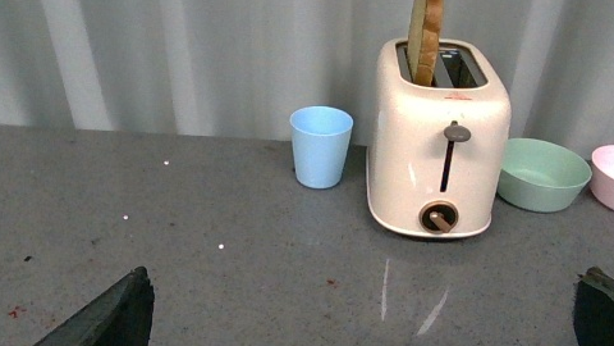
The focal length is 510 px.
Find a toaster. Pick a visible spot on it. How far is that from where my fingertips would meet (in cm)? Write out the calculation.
Where the fingertips would meet: at (360, 286), depth ≈ 10.2 cm
Toaster: at (439, 133), depth ≈ 48.1 cm
Forward = object depth − fingertip depth = 48.1 − 10.2 = 37.9 cm
Right of the fingertips ≈ 10.8 cm
Down from the fingertips ≈ -6.4 cm
Distance = √(forward² + right² + down²) = √(37.9² + 10.8² + (-6.4)²) = 39.9 cm
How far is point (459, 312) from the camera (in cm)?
47.0
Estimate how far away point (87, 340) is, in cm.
7.6
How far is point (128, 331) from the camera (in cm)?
8.7
